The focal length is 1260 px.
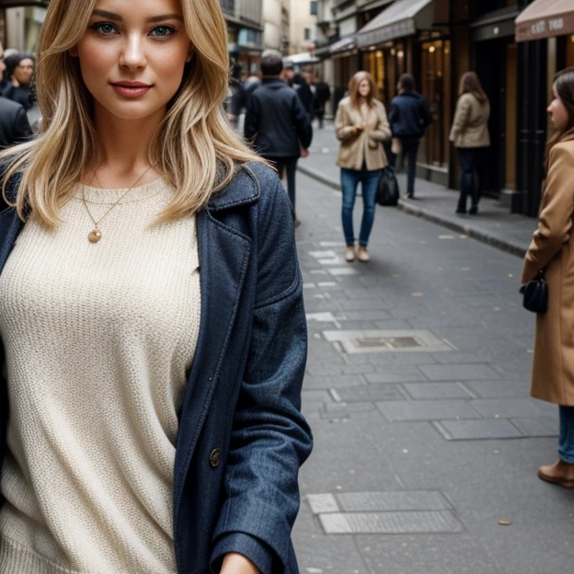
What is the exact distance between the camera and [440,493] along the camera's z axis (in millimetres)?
5836

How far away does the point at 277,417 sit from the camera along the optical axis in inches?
75.0

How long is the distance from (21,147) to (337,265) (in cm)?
1135

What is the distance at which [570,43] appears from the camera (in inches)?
623

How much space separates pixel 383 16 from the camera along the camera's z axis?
29123 millimetres

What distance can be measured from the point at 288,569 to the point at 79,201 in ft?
2.19

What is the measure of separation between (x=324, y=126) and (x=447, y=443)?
49.5 m

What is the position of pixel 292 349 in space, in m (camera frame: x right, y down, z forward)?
(0.01, 0.10, 1.94)

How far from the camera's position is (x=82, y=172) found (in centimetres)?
206

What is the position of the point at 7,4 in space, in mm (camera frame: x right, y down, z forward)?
(-5596, -5674, 25174)

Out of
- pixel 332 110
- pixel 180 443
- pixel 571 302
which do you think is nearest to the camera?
pixel 180 443

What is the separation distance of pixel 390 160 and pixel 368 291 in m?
10.5

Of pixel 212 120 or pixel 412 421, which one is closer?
pixel 212 120

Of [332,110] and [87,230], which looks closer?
[87,230]

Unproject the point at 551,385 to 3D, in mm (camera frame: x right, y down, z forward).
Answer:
(1236, 463, 5970)

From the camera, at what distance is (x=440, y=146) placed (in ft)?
84.2

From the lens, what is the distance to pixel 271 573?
70.4 inches

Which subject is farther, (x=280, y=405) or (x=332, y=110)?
(x=332, y=110)

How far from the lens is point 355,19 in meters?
43.1

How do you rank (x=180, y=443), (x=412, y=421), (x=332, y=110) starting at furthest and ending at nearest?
(x=332, y=110) > (x=412, y=421) > (x=180, y=443)

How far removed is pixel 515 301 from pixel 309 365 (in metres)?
3.22

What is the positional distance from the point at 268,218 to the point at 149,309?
0.80 ft

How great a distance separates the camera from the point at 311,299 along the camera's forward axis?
11.3 m
